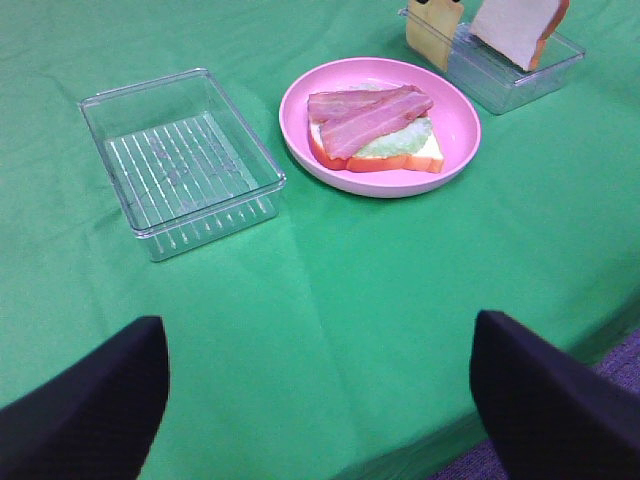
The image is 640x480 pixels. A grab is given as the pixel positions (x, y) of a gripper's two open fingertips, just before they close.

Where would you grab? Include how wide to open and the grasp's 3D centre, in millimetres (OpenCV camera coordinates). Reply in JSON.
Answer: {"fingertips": [[225, 154], [261, 134]], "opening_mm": 46, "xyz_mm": [-75, -75, 499]}

